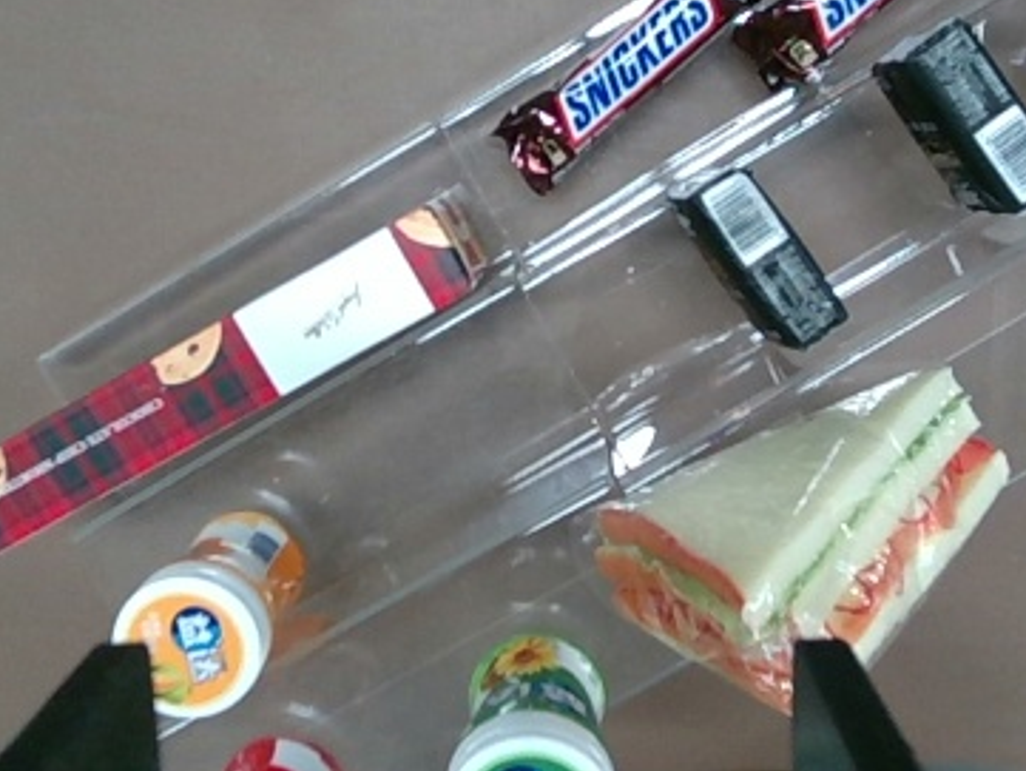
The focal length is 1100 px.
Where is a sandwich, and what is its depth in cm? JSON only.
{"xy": [808, 530], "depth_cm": 32.3}
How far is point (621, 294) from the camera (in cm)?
54.4
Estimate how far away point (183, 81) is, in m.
0.545
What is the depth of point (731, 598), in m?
0.309
